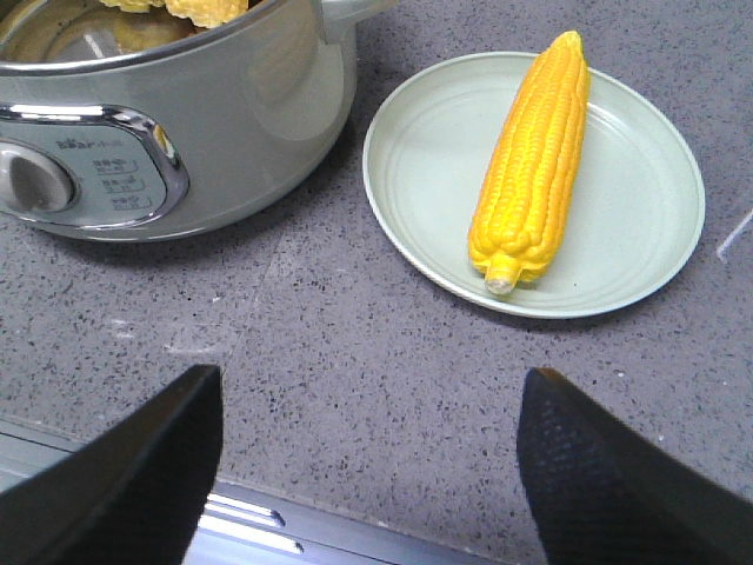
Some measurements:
Q1. If the end effector should aim straight at the pot @ (147, 128), what in-plane move is needed?
(1) left 0.096 m, down 0.036 m (2) left 0.096 m, up 0.036 m (3) right 0.096 m, up 0.036 m (4) right 0.096 m, down 0.036 m
A1. 2

Q2. Please estimate how far the pot @ (147, 128) lies ahead of the gripper tips along its pointing axis.
(1) 0.151 m (2) 0.082 m (3) 0.044 m
A2. 1

Q3. Left/right offset of the green plate @ (639, 203) with respect to the end effector?
(1) right 0.160 m (2) left 0.160 m
A3. 1

Q4. how much further does the gripper need to advance to be level with the corn @ (515, 232)
(1) 0.114 m (2) 0.179 m
A4. 2

